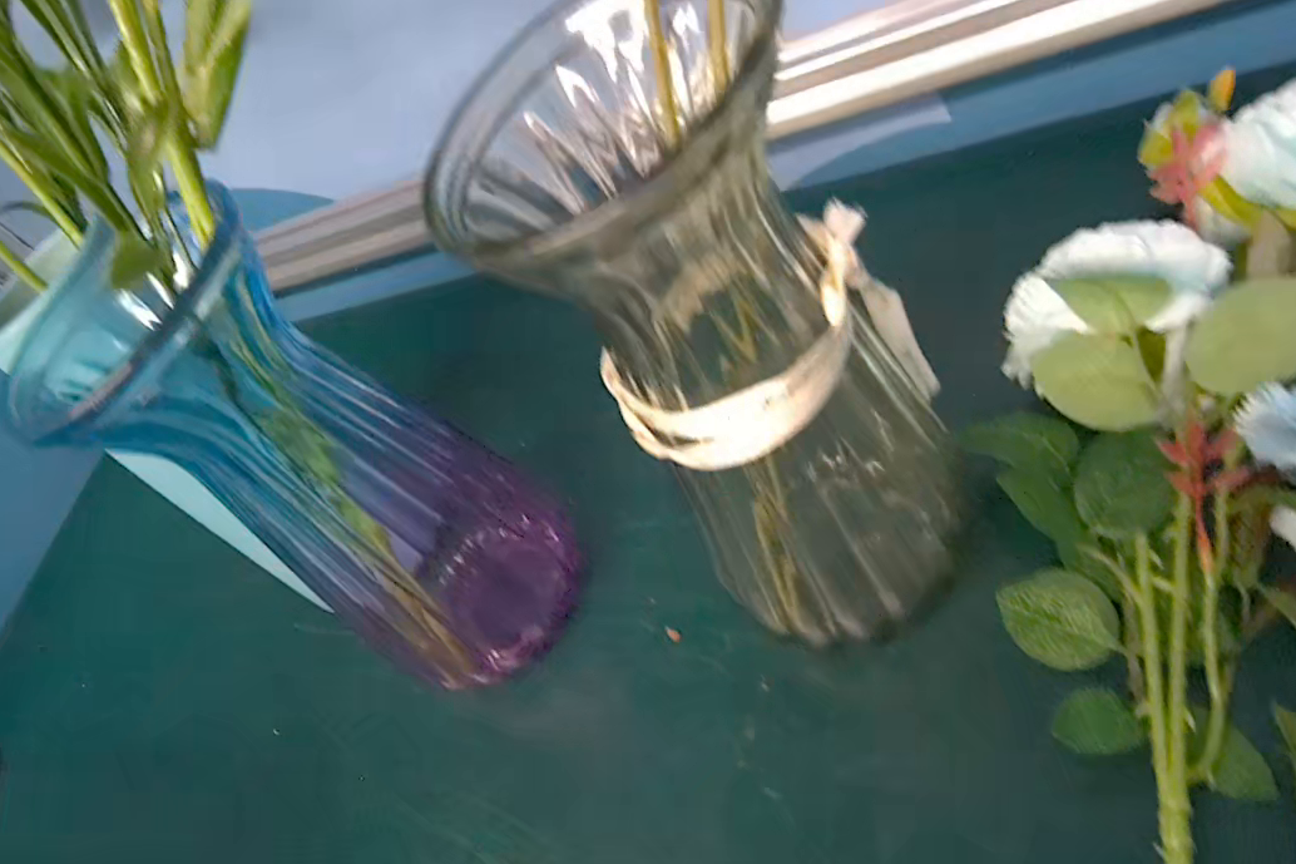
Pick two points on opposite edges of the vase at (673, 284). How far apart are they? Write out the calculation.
Physical size ≈ 21.5 cm
Edge pixels: (565, 0), (810, 642)
Size in the image = √((810 - 565)² + (642 - 0)²) = 687 px
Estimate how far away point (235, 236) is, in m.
0.279
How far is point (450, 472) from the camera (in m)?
0.364
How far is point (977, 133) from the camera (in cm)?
44.3
